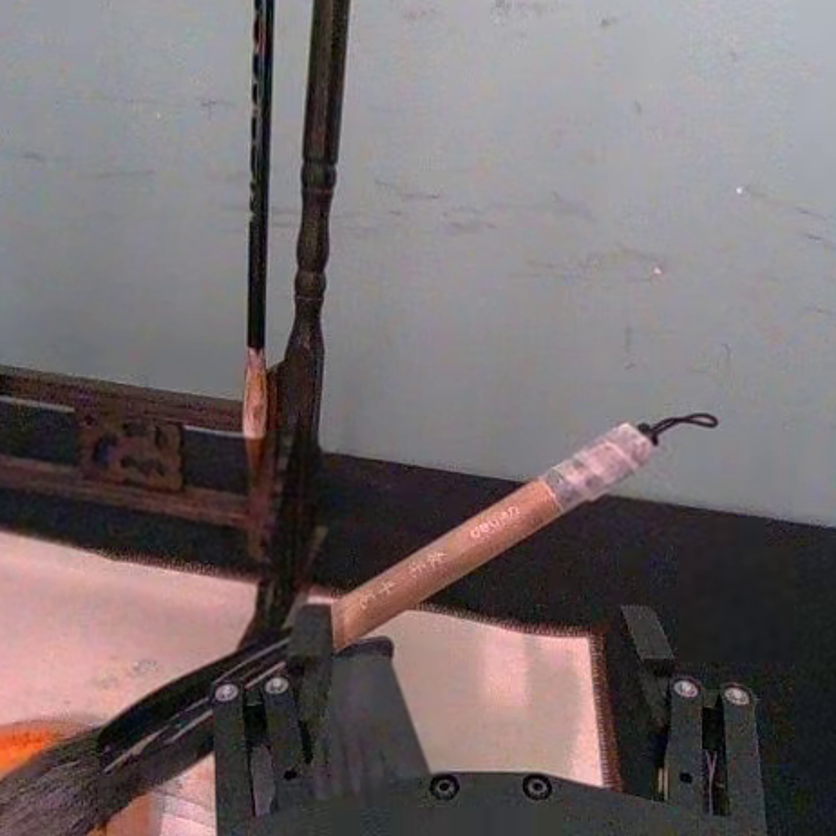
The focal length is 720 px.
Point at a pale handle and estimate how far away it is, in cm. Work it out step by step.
Position in the image: (578, 482)
Edges: (475, 517), (499, 555)
Size in the image = √((499 − 475)² + (555 − 517)²) = 45 px
Actual size ≈ 1.3 cm
Depth = focal length × actual size / size in the image = 720 × 1.3 / 45 = 20.8 cm
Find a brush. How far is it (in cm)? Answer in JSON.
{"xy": [78, 782], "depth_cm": 18.7}
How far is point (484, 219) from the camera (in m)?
0.436
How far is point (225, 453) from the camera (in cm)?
34.0
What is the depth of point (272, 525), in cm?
28.8
